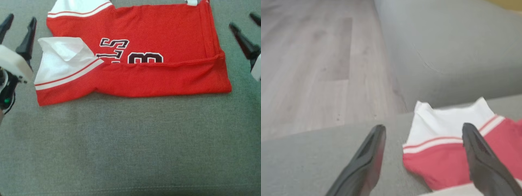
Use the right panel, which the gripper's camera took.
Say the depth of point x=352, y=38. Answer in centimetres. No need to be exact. Approximately 165 centimetres.
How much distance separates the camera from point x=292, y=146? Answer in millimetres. It's 312 millimetres away.
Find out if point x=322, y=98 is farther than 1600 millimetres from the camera No.
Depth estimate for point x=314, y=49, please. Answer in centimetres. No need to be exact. 153 centimetres.
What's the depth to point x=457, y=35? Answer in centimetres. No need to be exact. Maybe 61 centimetres.
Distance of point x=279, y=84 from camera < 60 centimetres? No.
